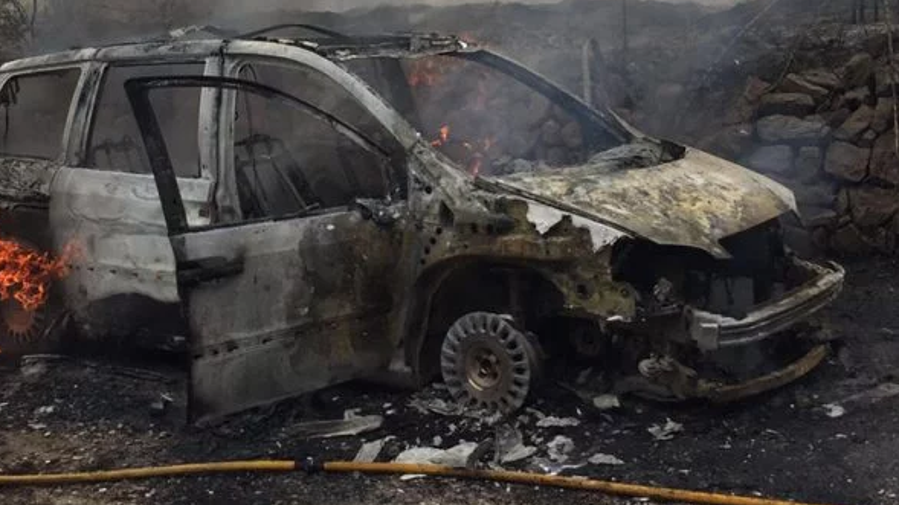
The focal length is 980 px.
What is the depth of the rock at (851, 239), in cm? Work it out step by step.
Edges: (828, 240), (868, 240)
True size ~ 30.4 cm
Apparent size = 868 - 828 = 40 px
Distance from the camera = focal length * true size / apparent size = 980 * 30.4 / 40 = 744.8 cm
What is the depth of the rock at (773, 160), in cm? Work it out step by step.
Edges: (747, 159), (793, 159)
True size ~ 36.4 cm
Apparent size = 793 - 747 = 46 px
Distance from the camera = focal length * true size / apparent size = 980 * 36.4 / 46 = 775.5 cm
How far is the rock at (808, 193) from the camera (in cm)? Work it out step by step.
Edges: (792, 191), (835, 190)
True size ~ 32.8 cm
Apparent size = sqrt((835 - 792)**2 + (191 - 190)**2) = 43 px
Distance from the camera = focal length * true size / apparent size = 980 * 32.8 / 43 = 747.5 cm
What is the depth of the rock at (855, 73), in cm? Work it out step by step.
Edges: (858, 52), (858, 86)
True size ~ 26.7 cm
Apparent size = 86 - 52 = 34 px
Distance from the camera = focal length * true size / apparent size = 980 * 26.7 / 34 = 769.6 cm
